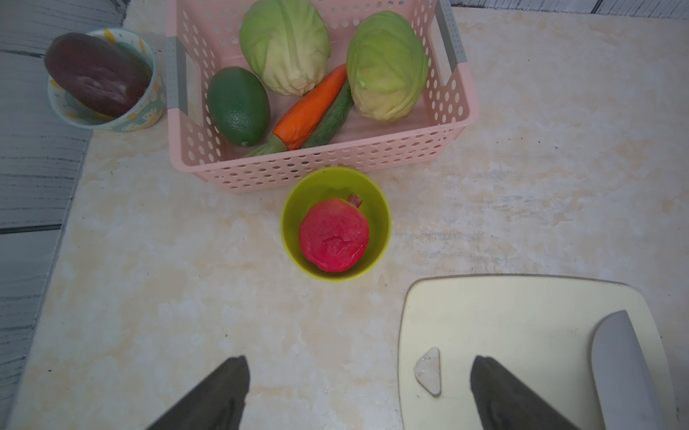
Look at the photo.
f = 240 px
**How do I reposition the tool tip sideways and up or down so it's aimed at the cucumber? Answer in a sentence.**
That's 0.9 in to the left and 2.5 in up.

**Estimate the camera's range to the patterned bowl at (141,118). Tell me briefly.**
10.9 in, roughly.

**fingers -> the pink perforated basket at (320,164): lateral, vertical, depth? Reply in plain English.**
Estimate: 1.3 in to the left, 1.0 in up and 7.6 in forward.

**I need to line up with the lime-green bowl at (294,215). How far sideways? Tell me briefly.**
Close to 2.3 in to the left.

**For alignment with the carrot, is a rightward move of the end effector required? Return a boolean.**
false

**Shift the hand to face the avocado: how much over and up or down? Answer in a sentence.**
Correction is 4.7 in to the left and 3.0 in up.

**what is distance of the pomegranate to the camera
Tell me briefly.**
8.5 in, roughly.

